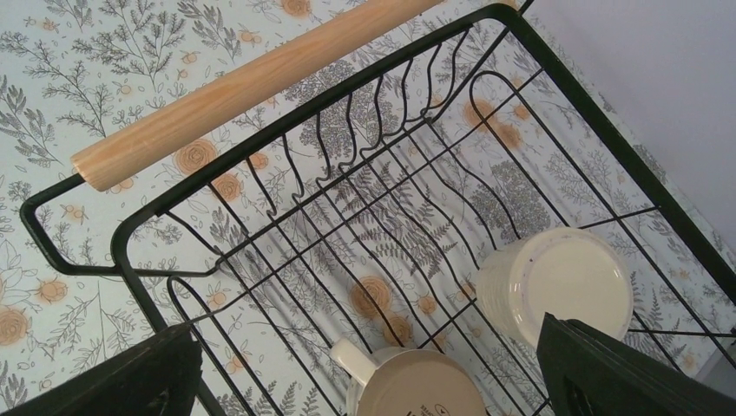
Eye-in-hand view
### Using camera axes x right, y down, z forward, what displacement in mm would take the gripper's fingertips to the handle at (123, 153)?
(-104, -58, 58)

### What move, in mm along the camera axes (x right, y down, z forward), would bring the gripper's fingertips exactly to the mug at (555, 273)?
(139, 13, 185)

